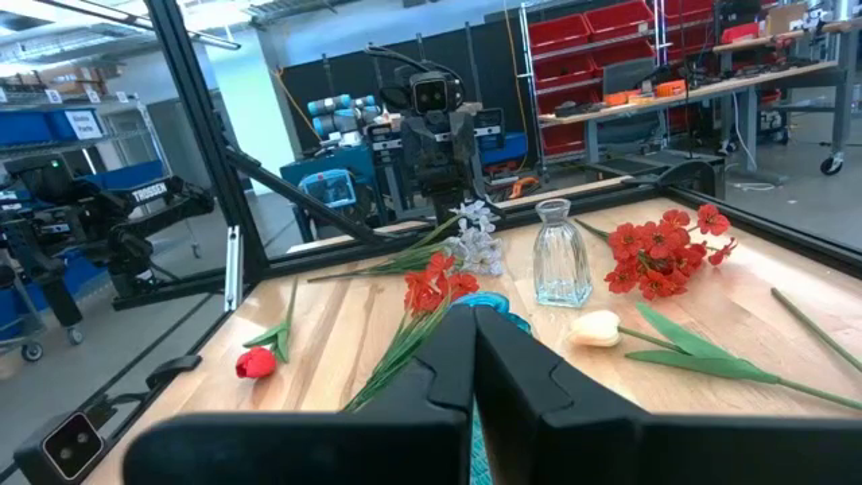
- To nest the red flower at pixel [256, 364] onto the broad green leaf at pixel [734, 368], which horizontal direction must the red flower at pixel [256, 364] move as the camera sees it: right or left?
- Right.
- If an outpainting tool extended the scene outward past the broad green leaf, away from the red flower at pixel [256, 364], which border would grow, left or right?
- Right.
